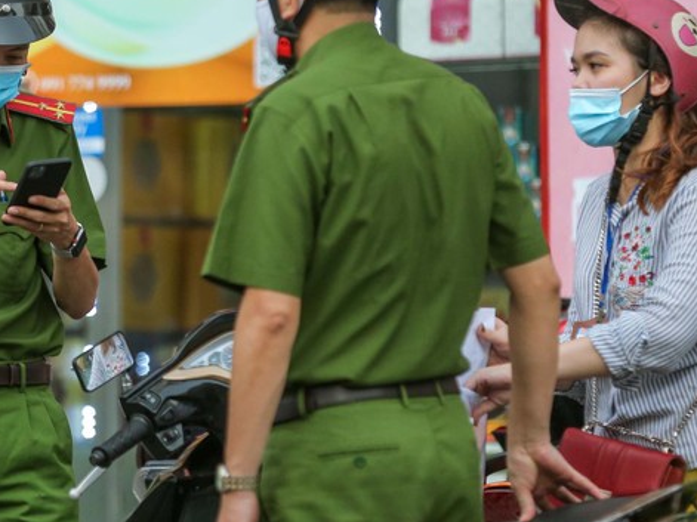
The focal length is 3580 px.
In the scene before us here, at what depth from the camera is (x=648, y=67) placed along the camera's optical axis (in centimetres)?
750

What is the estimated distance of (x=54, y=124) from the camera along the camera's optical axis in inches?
315

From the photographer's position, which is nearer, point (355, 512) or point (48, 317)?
point (355, 512)

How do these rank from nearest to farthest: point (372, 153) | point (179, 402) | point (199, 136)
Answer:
point (372, 153), point (179, 402), point (199, 136)

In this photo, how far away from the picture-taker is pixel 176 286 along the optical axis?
43.5 feet

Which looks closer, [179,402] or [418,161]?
[418,161]

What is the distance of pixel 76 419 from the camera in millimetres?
13164

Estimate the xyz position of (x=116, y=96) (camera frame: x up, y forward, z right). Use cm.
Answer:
(58, 1260, -82)

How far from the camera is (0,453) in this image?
746 centimetres

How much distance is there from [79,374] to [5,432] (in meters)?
0.61

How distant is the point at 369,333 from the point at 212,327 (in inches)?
46.0

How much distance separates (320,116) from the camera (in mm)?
5679

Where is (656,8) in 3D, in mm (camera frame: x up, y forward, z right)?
(534, 7562, 649)

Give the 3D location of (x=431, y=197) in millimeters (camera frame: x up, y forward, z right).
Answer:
(103, 5809, 134)

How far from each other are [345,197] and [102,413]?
7.34m

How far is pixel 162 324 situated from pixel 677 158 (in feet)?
20.0

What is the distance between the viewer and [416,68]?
596cm

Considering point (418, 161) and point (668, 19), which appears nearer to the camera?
point (418, 161)

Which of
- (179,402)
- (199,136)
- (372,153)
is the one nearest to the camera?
(372,153)

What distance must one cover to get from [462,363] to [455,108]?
0.45m

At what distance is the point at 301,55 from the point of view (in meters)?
6.05

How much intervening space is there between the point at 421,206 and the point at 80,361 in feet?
4.21

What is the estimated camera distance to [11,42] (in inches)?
293
